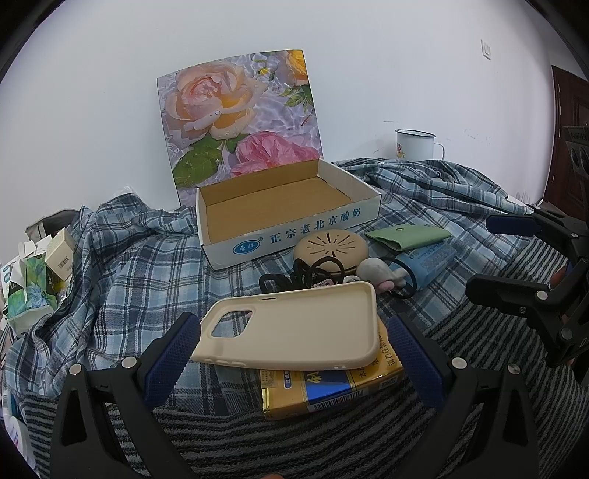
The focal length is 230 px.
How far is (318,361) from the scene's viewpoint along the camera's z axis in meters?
0.114

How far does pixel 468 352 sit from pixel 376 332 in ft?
0.306

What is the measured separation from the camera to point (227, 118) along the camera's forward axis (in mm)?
356

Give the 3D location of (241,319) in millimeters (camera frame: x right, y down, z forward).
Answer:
(-47, 63, 190)

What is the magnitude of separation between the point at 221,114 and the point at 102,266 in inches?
13.11

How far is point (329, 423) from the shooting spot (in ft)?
0.333

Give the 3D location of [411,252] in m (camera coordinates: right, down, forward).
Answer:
(0.116, 0.004, 0.202)

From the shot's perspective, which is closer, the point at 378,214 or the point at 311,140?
the point at 378,214

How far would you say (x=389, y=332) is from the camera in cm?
10.4

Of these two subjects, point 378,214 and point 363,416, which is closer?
point 363,416

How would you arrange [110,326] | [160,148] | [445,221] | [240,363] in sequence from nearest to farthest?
[240,363] → [110,326] → [445,221] → [160,148]

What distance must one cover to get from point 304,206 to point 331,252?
13.8cm

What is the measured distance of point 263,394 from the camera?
0.112 m

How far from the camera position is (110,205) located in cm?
30.4

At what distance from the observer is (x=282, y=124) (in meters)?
0.385

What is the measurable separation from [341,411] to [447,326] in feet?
0.352

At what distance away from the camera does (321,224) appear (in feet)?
0.892
